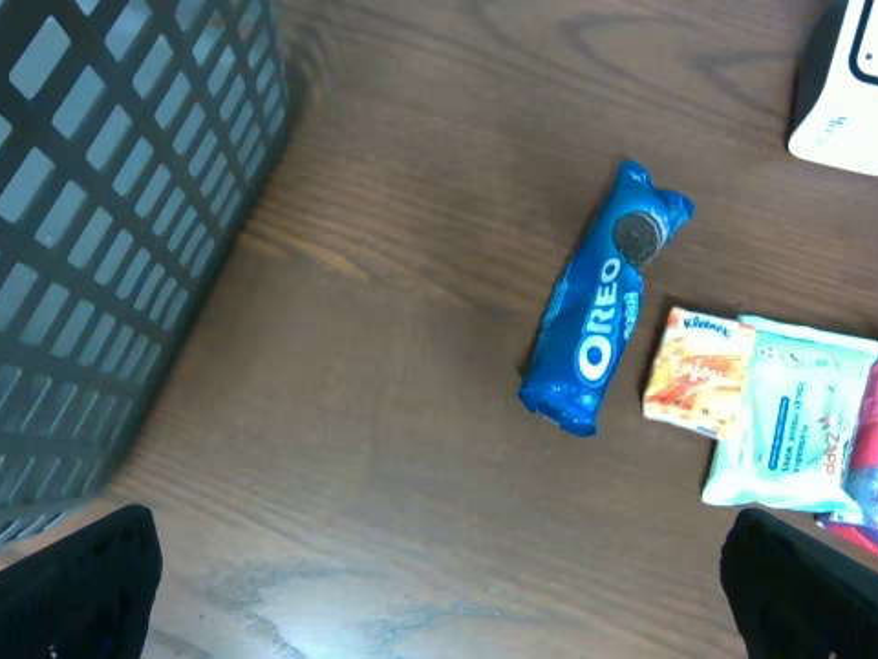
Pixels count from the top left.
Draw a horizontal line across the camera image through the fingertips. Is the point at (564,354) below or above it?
above
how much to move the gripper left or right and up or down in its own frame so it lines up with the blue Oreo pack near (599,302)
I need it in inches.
4 in to the right, 3 in down
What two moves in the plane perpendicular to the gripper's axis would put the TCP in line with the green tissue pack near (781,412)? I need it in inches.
8 in to the right, 5 in down
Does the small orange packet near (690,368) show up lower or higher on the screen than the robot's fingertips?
higher
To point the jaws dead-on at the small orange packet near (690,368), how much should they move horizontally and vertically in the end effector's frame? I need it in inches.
6 in to the right, 4 in down
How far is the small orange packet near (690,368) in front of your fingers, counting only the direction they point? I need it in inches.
10 in
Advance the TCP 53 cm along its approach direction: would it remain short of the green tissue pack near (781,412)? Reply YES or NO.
NO
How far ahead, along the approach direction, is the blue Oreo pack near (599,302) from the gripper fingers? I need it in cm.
28 cm
